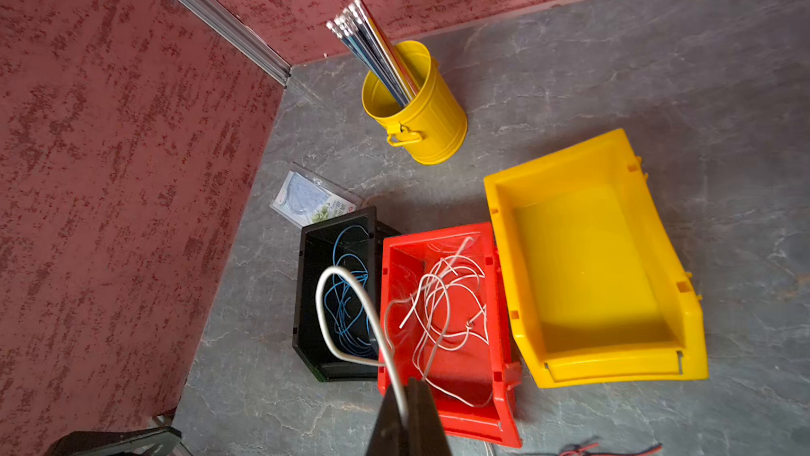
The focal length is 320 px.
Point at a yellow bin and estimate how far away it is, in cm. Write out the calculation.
Position in the image: (427, 127)
Edge pixels: (385, 128), (446, 84)
Size in the image = sqrt((446 - 385)**2 + (128 - 84)**2) = 75 px
Actual size ~ 8.5 cm
Distance from the camera = focal length * actual size / size in the image = 320 * 8.5 / 75 = 36.3 cm
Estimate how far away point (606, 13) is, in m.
0.38
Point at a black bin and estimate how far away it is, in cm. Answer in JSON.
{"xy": [320, 234], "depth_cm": 42.7}
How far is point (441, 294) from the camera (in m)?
0.38
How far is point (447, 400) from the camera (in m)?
0.33
